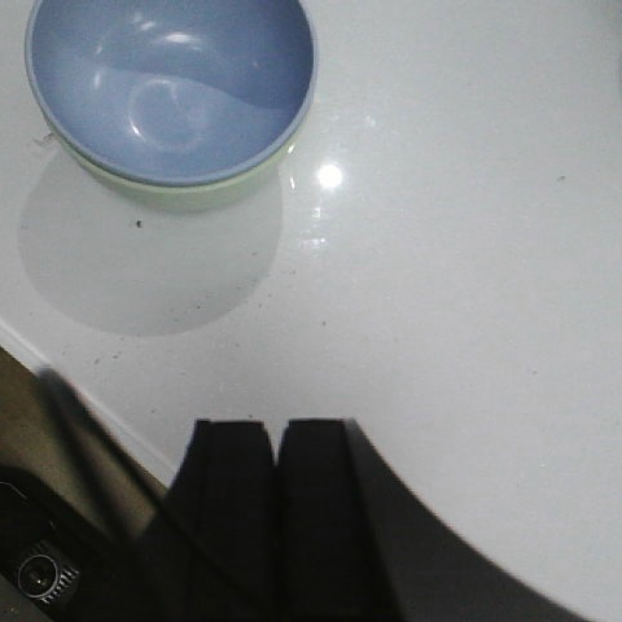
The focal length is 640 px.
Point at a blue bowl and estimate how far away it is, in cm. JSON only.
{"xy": [174, 91], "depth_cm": 35.8}
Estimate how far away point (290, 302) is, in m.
0.336
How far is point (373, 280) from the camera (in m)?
0.343
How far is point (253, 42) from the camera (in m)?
0.346
